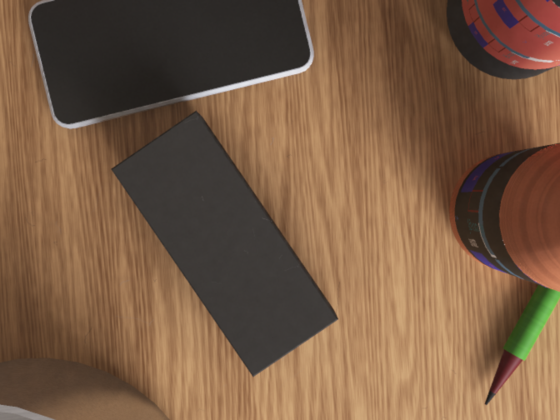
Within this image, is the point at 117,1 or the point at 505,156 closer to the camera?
the point at 505,156

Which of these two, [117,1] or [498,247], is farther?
[117,1]

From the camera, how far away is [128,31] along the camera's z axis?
18.74 inches

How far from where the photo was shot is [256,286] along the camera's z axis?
1.474ft

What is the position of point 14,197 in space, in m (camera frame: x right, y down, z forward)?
(-0.150, -0.007, 0.486)

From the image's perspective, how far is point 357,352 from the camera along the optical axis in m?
0.488

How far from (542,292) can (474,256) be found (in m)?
0.045

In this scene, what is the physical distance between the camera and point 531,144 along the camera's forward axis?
486mm

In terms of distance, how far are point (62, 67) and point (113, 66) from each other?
0.028m

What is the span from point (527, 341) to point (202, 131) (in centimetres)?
21.1

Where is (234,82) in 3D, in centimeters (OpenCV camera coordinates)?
(-2.5, -7.0, 47.6)

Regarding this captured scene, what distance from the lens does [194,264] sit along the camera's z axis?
17.67 inches

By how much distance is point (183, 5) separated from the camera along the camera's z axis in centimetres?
47.6

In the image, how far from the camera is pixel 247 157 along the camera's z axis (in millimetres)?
486

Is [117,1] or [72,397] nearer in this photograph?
[72,397]

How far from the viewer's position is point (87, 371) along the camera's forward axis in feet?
1.557

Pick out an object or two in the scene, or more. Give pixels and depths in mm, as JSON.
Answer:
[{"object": "box", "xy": [225, 243], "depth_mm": 449}, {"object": "bottle", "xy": [556, 216], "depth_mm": 336}, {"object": "phone", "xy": [160, 52], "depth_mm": 476}]

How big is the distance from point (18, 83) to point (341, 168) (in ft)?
0.618
